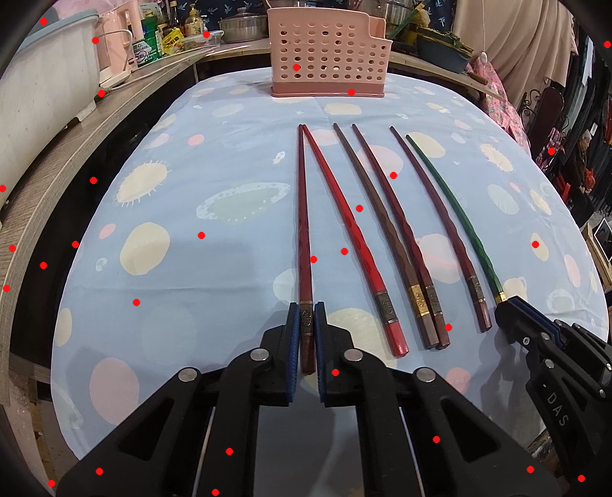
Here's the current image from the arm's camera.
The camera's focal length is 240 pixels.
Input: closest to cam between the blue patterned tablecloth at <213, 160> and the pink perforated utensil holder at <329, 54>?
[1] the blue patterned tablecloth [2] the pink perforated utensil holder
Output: 1
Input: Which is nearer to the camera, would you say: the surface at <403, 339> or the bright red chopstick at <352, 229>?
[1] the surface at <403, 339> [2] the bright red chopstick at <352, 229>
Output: 1
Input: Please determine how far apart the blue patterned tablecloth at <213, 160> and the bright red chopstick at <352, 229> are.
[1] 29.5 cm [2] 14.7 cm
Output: 2
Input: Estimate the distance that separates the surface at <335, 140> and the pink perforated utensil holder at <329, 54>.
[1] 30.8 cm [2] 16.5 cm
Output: 2
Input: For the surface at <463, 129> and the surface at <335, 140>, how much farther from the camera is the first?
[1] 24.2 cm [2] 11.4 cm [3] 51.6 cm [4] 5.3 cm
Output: 4
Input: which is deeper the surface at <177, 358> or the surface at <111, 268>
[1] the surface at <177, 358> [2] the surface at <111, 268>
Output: 2
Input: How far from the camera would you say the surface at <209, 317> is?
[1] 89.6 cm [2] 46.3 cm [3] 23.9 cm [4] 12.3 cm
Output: 4
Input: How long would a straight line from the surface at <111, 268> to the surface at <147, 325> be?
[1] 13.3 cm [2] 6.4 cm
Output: 2
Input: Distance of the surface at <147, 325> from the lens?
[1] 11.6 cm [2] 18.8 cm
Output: 1
